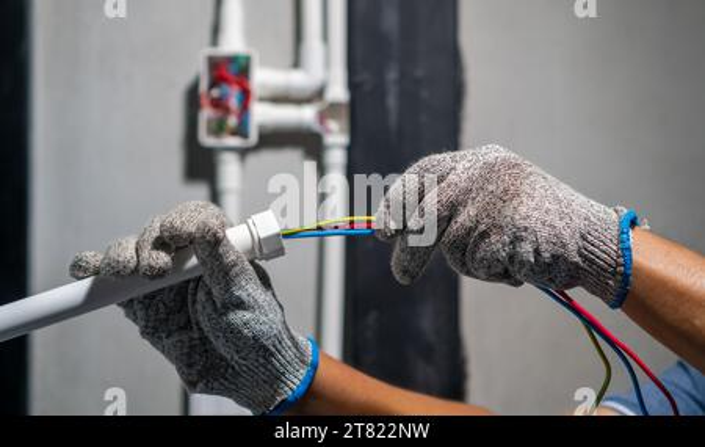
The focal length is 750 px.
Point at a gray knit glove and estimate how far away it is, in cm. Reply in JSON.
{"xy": [505, 225], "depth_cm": 56.3}
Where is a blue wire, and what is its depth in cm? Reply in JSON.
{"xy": [608, 342], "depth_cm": 59.9}
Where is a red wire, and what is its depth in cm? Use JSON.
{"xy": [622, 348], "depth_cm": 59.7}
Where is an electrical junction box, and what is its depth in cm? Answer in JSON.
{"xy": [227, 99], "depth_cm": 77.3}
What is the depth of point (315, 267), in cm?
83.4
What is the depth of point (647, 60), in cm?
87.3
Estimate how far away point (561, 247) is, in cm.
55.4
